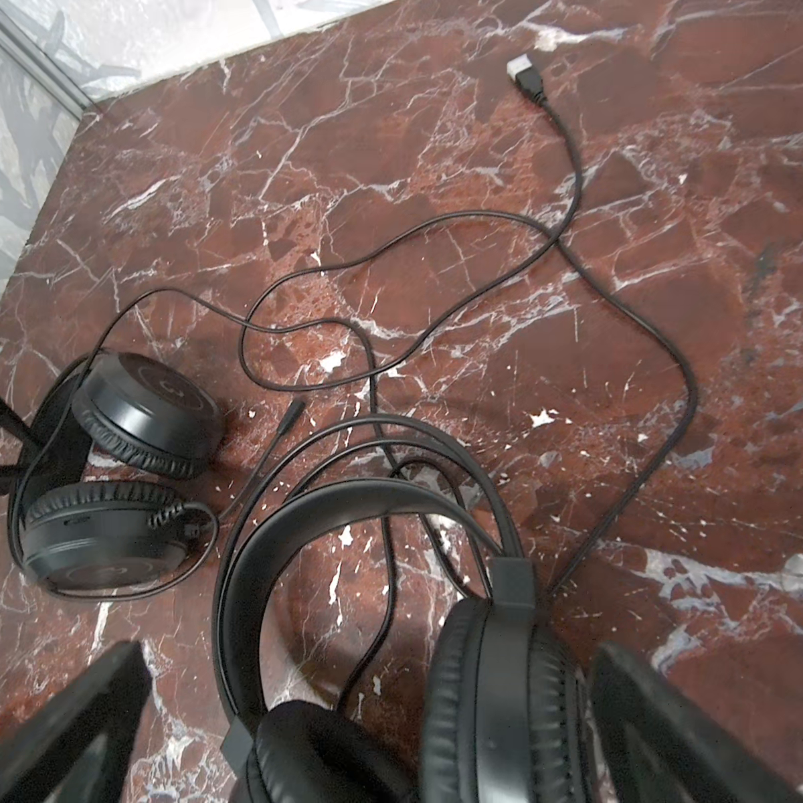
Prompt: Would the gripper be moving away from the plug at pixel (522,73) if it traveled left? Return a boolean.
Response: True

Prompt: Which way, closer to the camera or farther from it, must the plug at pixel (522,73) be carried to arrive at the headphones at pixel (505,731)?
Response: Closer.

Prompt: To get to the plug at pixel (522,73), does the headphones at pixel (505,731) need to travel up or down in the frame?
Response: Up.

